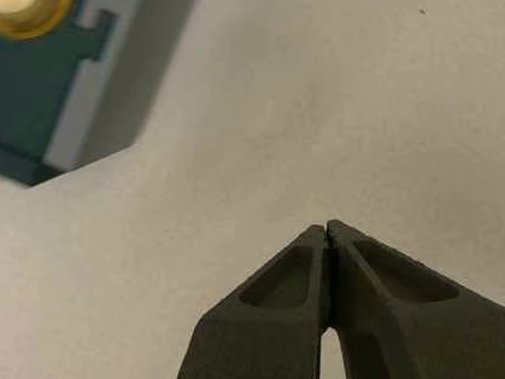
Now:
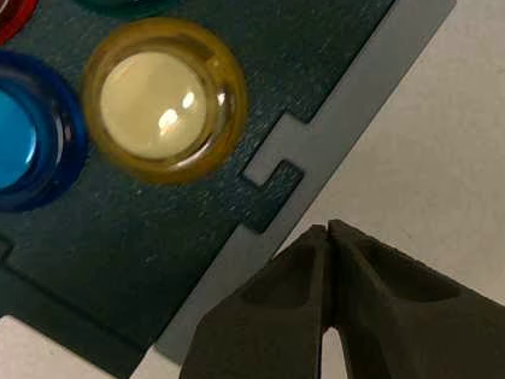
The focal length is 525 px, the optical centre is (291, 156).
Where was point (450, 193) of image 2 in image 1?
[266, 105]
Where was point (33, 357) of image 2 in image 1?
out of view
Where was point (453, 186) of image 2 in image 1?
[268, 100]
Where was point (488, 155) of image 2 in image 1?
[292, 74]
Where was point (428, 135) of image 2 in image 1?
[245, 61]
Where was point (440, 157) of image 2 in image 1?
[256, 77]
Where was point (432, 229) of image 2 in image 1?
[256, 135]
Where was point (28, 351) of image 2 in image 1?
out of view
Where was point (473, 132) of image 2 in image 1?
[278, 56]
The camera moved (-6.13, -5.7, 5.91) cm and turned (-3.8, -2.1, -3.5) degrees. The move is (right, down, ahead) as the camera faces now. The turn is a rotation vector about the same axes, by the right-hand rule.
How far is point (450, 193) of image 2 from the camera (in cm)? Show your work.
In image 1: (266, 105)
Lens distortion: small
Corrected for the turn = (266, 105) rotated by (3.8, 2.1, 3.5) degrees = (289, 69)
Parallax in x = 289 - 450 = -161 px
Pixels from centre = 289 - 291 = -2 px
Depth = (focal length × move right - pixels from centre × move ahead) / parallax = (525 × (-6.13) - (-2) × 5.91) / (-161) = (-3218.25 - (-11.82)) / (-161) = -3206.43 / (-161) = 19.9 cm
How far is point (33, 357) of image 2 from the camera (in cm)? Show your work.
In image 1: out of view, so can't triangulate
Depth ≈ 21.3 cm
